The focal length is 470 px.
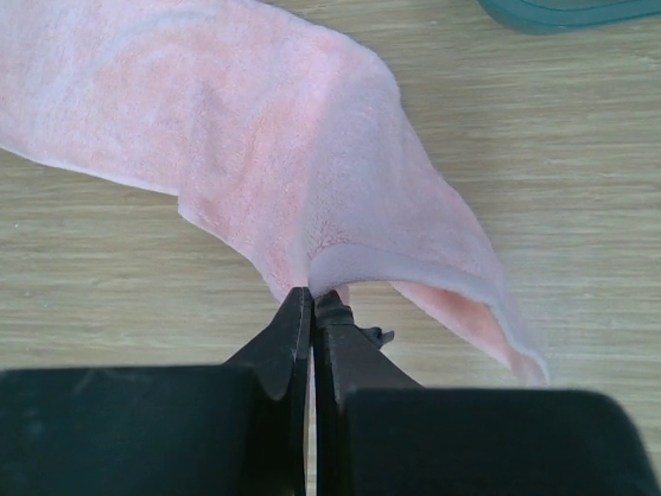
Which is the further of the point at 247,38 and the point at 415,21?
the point at 415,21

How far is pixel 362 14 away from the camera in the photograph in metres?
0.364

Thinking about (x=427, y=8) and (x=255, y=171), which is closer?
(x=255, y=171)

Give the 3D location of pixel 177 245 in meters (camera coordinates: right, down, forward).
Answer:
(-0.127, -0.003, 0.384)

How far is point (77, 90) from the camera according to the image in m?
0.366

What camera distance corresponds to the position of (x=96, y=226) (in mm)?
395

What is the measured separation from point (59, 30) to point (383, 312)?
34.5 cm

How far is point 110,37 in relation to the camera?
35.1 cm

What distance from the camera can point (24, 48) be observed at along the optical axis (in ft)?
1.246

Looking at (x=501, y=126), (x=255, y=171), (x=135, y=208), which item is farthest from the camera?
(x=135, y=208)

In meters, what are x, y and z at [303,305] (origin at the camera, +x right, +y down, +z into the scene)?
(-0.007, 0.015, 0.123)

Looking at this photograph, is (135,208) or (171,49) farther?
(135,208)

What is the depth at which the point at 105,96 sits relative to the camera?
1.184ft

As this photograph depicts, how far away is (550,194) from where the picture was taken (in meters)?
0.342

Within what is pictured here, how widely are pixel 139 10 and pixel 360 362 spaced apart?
1.188ft

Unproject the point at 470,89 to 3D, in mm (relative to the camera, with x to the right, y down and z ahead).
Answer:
(106, -120, 352)

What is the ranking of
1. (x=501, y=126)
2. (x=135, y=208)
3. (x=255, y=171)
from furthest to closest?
(x=135, y=208) → (x=501, y=126) → (x=255, y=171)

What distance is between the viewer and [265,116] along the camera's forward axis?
1.043 ft

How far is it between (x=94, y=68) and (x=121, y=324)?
20.9 cm

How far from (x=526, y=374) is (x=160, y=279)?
0.290m

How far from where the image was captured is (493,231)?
0.348 meters

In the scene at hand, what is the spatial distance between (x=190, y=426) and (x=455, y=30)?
38.4cm

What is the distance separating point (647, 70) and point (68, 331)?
503 mm
